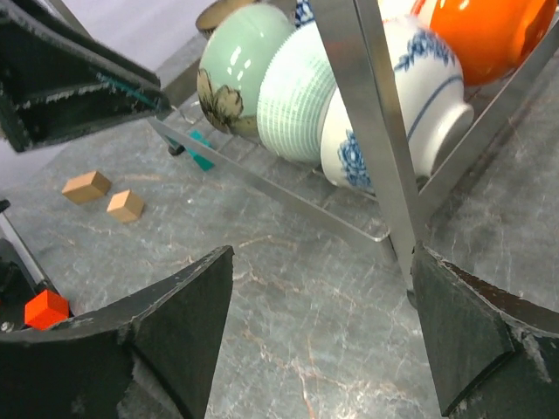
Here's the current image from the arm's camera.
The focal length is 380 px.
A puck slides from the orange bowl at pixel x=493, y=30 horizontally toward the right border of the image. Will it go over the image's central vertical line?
no
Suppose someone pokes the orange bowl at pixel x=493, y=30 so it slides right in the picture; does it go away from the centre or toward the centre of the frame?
away from the centre
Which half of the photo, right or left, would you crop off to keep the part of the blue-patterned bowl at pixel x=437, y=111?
left
